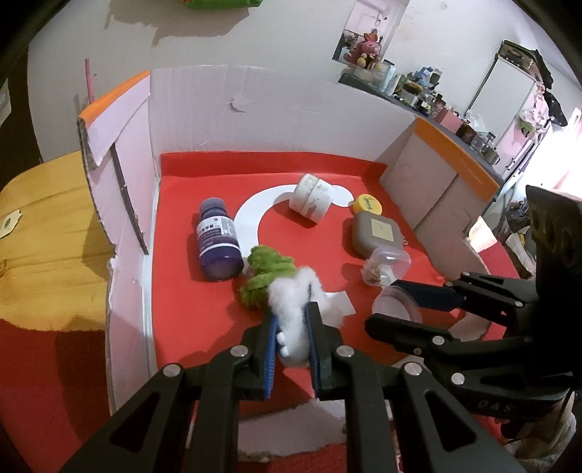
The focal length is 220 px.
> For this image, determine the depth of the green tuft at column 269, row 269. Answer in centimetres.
13.4 centimetres
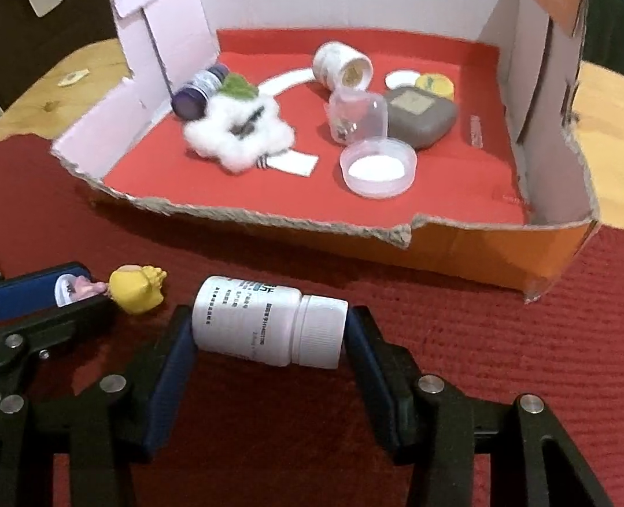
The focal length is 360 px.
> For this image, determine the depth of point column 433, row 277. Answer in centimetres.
15.7 centimetres
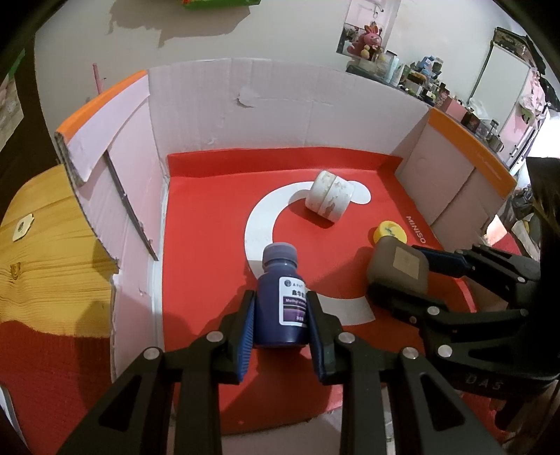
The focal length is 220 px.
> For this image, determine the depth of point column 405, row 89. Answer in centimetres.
71.4 centimetres
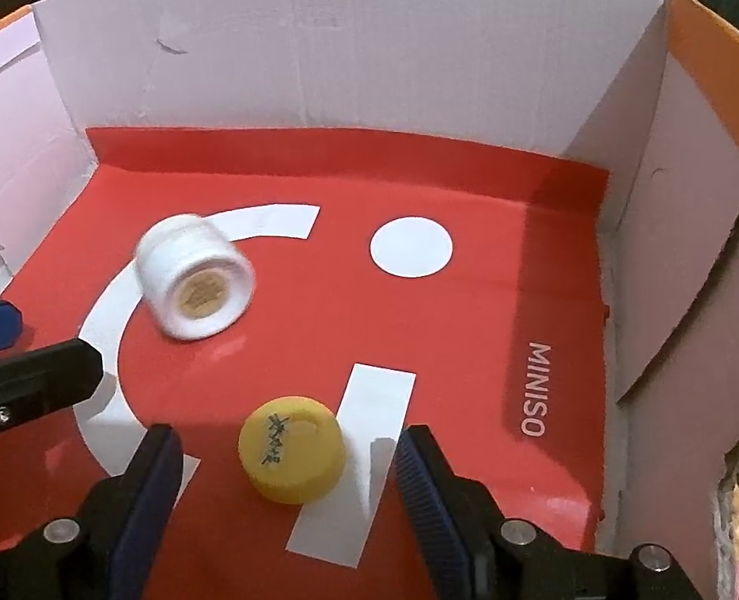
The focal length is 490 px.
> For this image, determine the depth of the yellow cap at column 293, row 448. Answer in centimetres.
12.6 centimetres
